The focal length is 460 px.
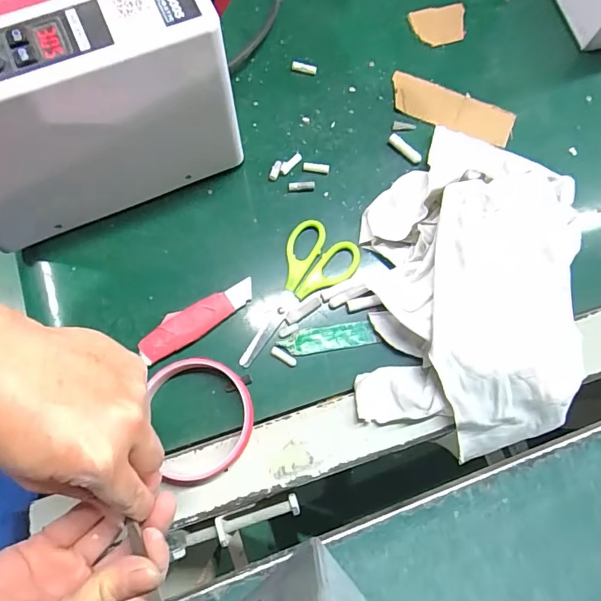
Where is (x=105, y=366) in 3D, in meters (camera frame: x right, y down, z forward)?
(-0.091, 0.031, 0.214)

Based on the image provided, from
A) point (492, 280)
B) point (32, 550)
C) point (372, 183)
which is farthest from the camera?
point (372, 183)

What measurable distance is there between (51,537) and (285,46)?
17.15 inches

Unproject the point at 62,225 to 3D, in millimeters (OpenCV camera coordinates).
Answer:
(-190, -60, 368)

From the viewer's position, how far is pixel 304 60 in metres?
0.426

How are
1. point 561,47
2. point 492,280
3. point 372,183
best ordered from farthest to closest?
point 561,47 > point 372,183 > point 492,280

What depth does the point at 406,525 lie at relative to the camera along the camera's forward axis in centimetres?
34.1

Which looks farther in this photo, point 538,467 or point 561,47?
point 561,47

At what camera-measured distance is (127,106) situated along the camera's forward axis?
0.946 ft

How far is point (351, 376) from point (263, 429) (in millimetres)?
78

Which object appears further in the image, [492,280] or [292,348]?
[292,348]

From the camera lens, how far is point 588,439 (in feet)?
1.175

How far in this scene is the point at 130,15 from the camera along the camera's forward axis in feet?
0.872

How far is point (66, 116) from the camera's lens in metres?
0.276

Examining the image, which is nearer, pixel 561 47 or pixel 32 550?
pixel 32 550

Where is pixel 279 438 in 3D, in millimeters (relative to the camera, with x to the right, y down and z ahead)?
(-15, 101, 339)

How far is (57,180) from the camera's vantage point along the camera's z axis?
1.065 feet

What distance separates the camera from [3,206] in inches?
12.65

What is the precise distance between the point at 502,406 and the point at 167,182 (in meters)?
0.310

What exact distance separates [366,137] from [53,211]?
0.268m

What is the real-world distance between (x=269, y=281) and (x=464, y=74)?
0.903 feet

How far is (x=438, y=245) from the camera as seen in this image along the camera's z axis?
331mm

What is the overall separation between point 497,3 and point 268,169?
29.6 cm
